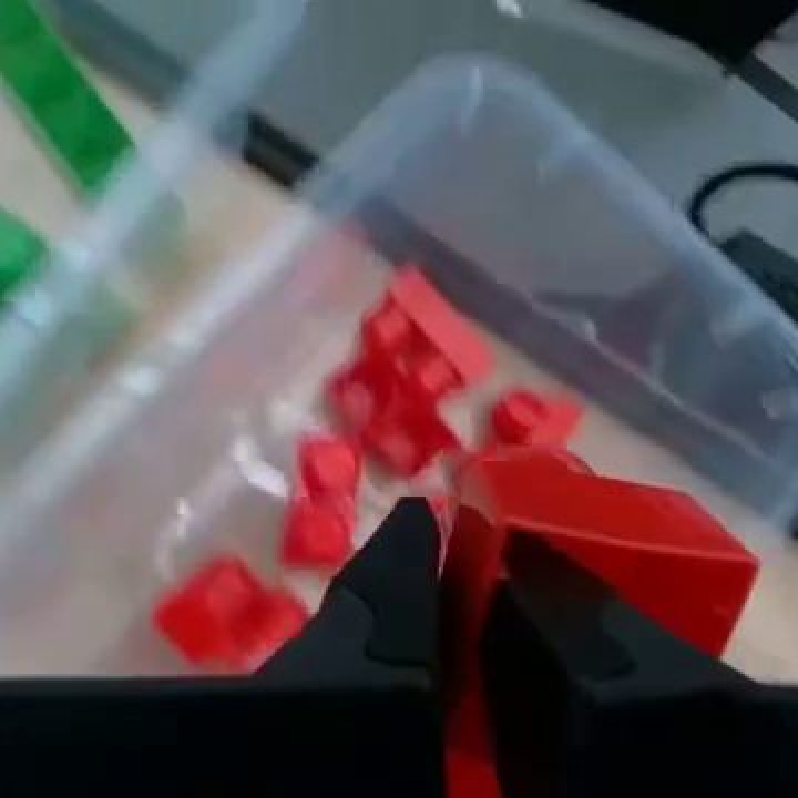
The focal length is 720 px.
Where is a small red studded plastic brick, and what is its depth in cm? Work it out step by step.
Position in the image: (200, 617)
Edge pixels: (178, 650), (253, 575)
Apparent size = √((253 - 178)² + (650 - 575)²) = 106 px
True size ≈ 4.4 cm
Depth = focal length × true size / apparent size = 720 × 4.4 / 106 = 29.9 cm
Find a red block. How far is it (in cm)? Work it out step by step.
Position in the image: (535, 420)
Edge pixels: (490, 417), (581, 417)
Apparent size = 581 - 490 = 91 px
True size ≈ 4.8 cm
Depth = focal length × true size / apparent size = 720 × 4.8 / 91 = 38.0 cm
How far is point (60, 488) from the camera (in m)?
0.201
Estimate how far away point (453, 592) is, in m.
0.090
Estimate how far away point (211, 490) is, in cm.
34.6
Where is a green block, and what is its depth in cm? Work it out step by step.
Position in the image: (67, 111)
Edge pixels: (21, 107), (77, 66)
Apparent size = √((77 - 21)² + (107 - 66)²) = 69 px
True size ≈ 3.1 cm
Depth = focal length × true size / apparent size = 720 × 3.1 / 69 = 32.3 cm
